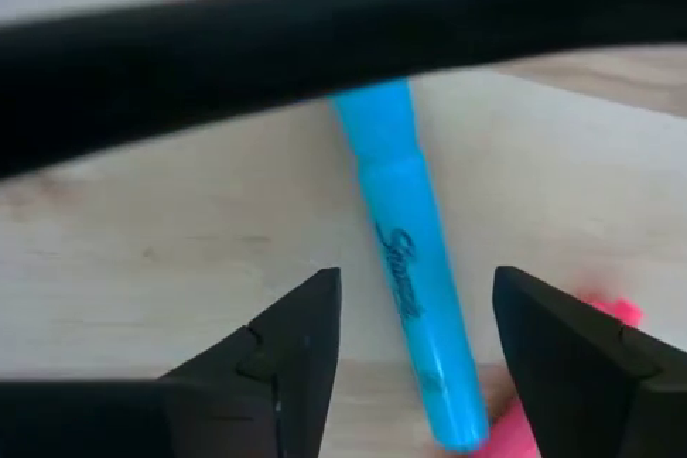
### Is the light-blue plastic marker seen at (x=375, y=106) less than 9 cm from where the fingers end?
Yes

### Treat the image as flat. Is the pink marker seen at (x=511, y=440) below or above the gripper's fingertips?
In the image, the pink marker seen at (x=511, y=440) is below the gripper's fingertips.

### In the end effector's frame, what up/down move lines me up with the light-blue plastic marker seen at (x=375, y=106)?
The gripper should go 42 mm up.

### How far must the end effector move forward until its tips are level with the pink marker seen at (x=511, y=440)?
17 mm more.

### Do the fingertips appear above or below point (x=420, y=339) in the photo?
In the photo, the fingertips are above point (x=420, y=339).

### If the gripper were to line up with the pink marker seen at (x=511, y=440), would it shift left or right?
My answer: right.

